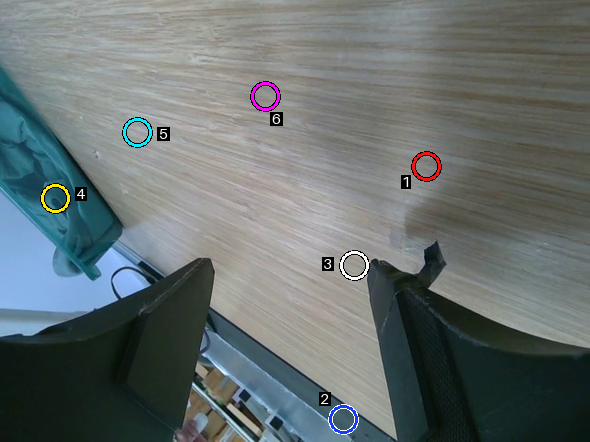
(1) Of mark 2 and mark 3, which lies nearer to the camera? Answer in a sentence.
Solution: Mark 3 is nearer the lens.
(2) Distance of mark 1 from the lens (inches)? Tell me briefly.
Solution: Estimated at 4.6 in.
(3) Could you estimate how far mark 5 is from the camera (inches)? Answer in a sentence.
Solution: It's 10.2 in away.
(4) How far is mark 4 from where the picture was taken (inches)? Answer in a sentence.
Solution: Its depth is about 19.4 in.
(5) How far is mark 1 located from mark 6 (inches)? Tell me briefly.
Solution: Somewhere around 2.7 in.
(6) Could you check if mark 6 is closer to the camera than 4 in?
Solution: no
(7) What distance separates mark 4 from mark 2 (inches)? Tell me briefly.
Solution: Estimated: 18.8 in.
